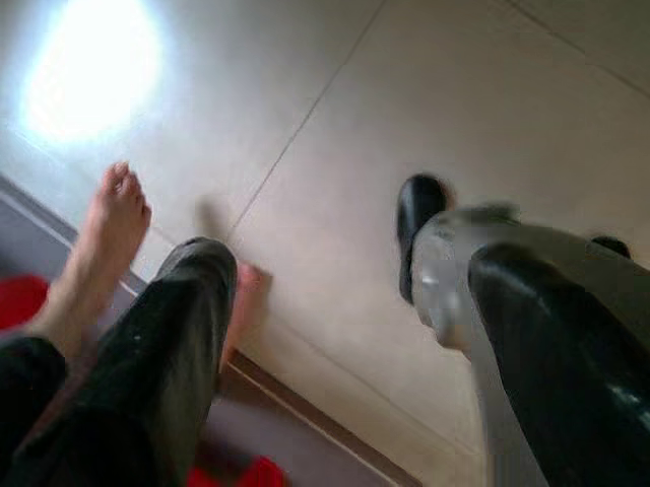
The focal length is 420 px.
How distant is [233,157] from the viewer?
66.7 centimetres

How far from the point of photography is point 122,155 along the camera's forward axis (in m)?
0.69

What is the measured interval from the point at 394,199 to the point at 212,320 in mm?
575

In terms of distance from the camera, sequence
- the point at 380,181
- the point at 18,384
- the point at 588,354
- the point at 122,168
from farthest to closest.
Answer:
the point at 380,181
the point at 122,168
the point at 18,384
the point at 588,354

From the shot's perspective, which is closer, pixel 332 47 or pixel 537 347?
pixel 537 347

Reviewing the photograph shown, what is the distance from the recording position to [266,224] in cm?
67.0

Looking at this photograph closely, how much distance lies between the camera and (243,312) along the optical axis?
68.9cm

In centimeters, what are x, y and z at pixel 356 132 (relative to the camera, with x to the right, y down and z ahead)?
(4.4, -16.5, 63.0)

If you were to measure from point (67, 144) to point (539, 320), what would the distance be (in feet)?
2.63

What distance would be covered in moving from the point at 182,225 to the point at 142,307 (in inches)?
25.92

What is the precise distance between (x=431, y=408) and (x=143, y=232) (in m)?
0.52

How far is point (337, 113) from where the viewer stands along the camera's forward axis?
2.065 feet

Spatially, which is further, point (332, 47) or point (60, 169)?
point (60, 169)

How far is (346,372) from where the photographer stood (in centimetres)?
68.5

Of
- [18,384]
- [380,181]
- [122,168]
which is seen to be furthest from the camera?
[380,181]

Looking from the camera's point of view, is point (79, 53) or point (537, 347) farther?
point (79, 53)

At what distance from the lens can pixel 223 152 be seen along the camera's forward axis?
0.67 metres

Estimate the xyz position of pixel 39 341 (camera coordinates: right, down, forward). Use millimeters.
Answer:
(-308, 107, 443)

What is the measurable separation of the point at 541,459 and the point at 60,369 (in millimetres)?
503

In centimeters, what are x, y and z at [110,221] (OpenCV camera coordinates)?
(-28.4, -2.6, 54.3)

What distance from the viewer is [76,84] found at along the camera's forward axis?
0.68 m

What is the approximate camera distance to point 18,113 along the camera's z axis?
699 millimetres

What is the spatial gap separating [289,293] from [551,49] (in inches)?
20.70
